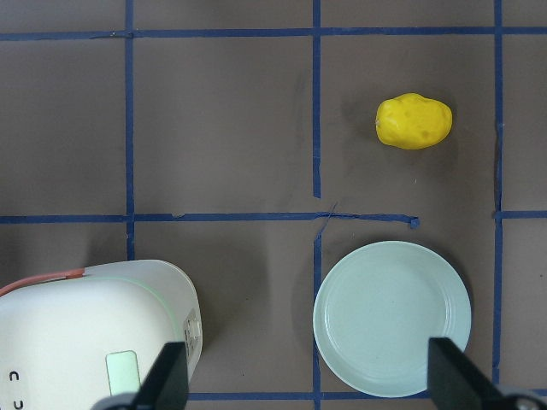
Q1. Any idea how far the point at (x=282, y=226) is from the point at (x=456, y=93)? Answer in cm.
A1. 28.6

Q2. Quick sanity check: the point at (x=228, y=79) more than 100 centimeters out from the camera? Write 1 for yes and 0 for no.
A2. 0

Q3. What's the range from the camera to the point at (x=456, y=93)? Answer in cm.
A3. 51.3

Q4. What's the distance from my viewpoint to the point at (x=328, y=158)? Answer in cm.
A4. 51.7

